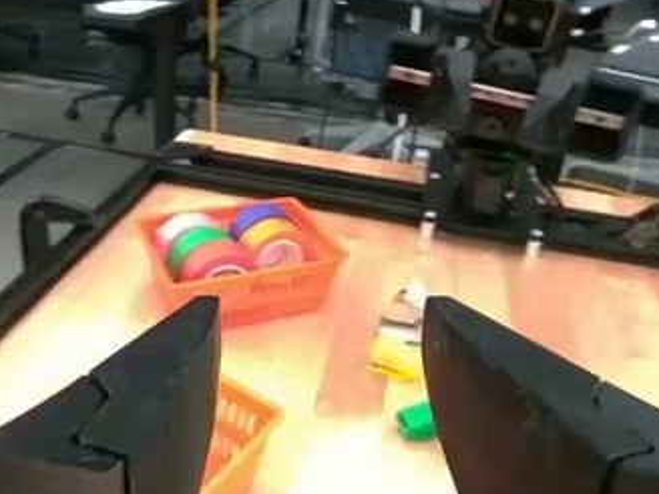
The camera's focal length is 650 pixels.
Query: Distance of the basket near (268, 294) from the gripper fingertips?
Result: About 41.4 centimetres
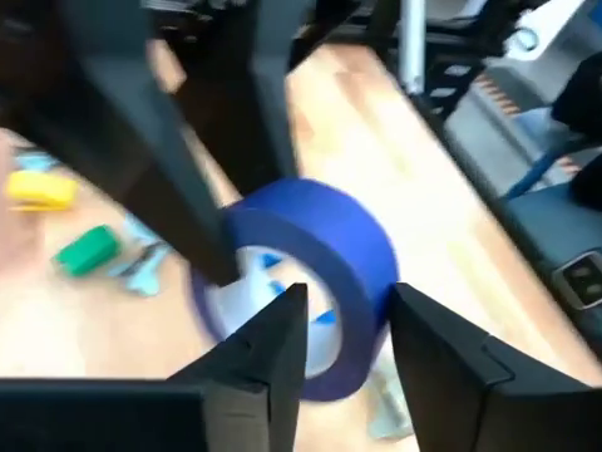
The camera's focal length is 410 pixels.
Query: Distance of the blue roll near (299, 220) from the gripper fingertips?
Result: About 2.8 centimetres
